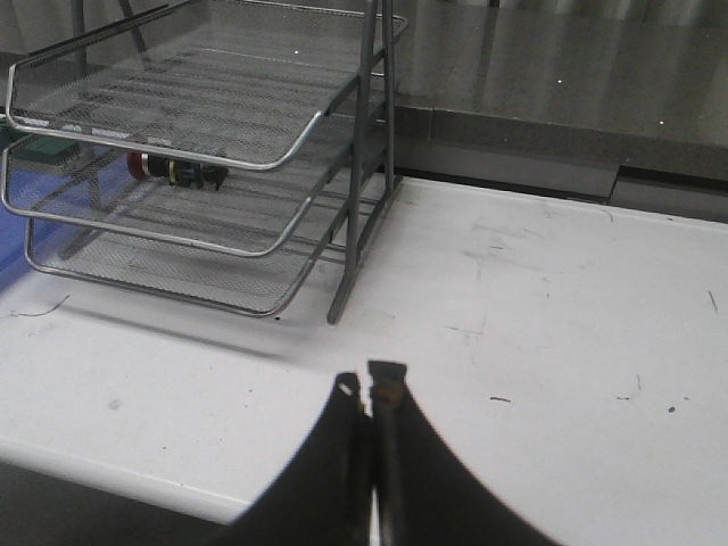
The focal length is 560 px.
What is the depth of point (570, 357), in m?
0.473
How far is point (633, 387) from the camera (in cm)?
44.8
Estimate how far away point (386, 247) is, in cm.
59.6
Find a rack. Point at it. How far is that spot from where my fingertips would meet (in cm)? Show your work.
Where the fingertips would meet: at (375, 413), depth ≈ 11.7 cm
Rack: at (254, 88), depth ≈ 52.3 cm
Ahead = object depth - fingertip depth = 52.3 - 11.7 = 40.6 cm
Right of the fingertips ≈ -10.2 cm
Down from the fingertips ≈ -19.2 cm
Straight-line distance = sqrt(ahead^2 + right^2 + down^2) = sqrt(40.6^2 + (-10.2)^2 + (-19.2)^2) = 46.1 cm
